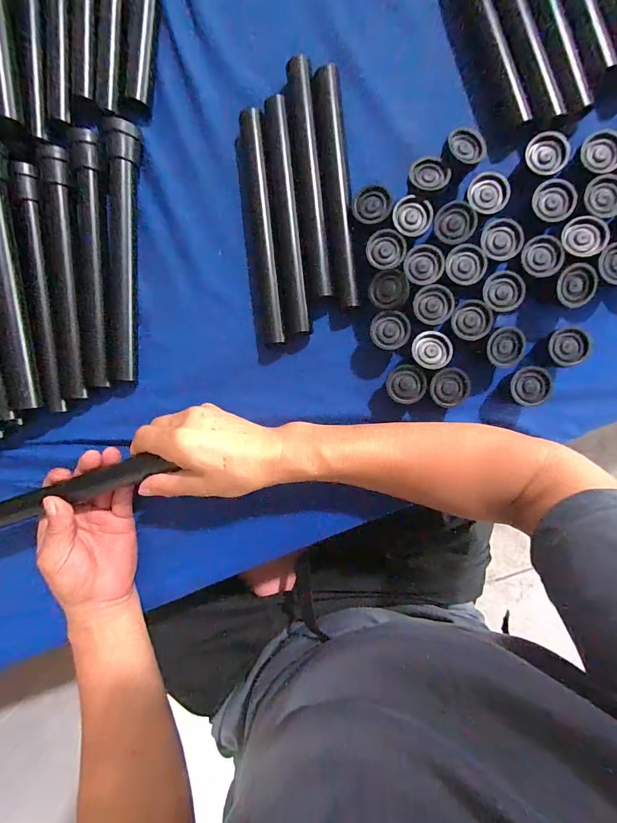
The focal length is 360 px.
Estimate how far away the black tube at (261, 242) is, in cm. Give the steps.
Edge pixels: (246, 109), (273, 347)
Actual size ≈ 23.2 cm
Apparent size = √((273 − 246)² + (347 − 109)²) = 240 px
Distance from the camera = focal length × actual size ÷ apparent size = 360 × 23.2 ÷ 240 = 34.8 cm
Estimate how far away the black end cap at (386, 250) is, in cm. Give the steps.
Edge pixels: (386, 229), (386, 270)
Actual size ≈ 3.8 cm
Apparent size = 270 − 229 = 41 px
Distance from the camera = focal length × actual size ÷ apparent size = 360 × 3.8 ÷ 41 = 33.4 cm
